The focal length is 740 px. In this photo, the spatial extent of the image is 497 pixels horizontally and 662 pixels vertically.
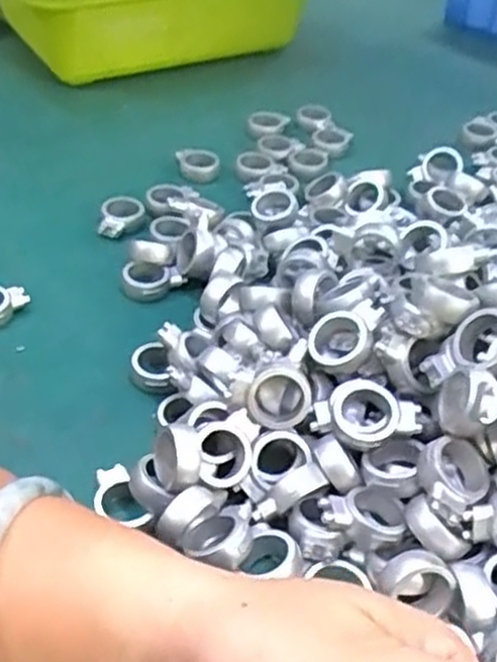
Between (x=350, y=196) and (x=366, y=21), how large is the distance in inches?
13.14

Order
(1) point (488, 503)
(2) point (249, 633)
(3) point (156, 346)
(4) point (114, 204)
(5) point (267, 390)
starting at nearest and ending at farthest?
(2) point (249, 633)
(1) point (488, 503)
(5) point (267, 390)
(3) point (156, 346)
(4) point (114, 204)

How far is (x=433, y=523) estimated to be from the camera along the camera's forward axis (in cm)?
27.0

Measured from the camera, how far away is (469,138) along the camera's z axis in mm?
558

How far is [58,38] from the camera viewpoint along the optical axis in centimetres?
54.3

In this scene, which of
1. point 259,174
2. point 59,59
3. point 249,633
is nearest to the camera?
point 249,633

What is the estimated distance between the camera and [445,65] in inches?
27.09

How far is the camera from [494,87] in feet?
2.190

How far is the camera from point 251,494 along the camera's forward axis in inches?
11.48

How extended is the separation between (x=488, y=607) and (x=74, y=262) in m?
0.275

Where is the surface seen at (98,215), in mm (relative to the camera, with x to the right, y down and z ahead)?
(-89, -67, 442)

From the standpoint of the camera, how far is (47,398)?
1.101 feet

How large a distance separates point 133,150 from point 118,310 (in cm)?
16.5

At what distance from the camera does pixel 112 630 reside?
0.187m

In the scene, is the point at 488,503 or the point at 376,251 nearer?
the point at 488,503

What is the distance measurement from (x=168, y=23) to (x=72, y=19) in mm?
83

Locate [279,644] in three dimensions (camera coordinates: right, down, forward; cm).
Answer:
(0.7, 7.4, 17.0)

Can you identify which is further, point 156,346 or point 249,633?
point 156,346

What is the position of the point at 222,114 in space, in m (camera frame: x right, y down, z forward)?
(-0.019, -0.155, 0.554)

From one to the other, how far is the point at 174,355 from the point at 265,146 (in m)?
0.224

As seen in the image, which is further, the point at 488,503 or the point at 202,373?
the point at 202,373

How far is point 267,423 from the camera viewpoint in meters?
0.297
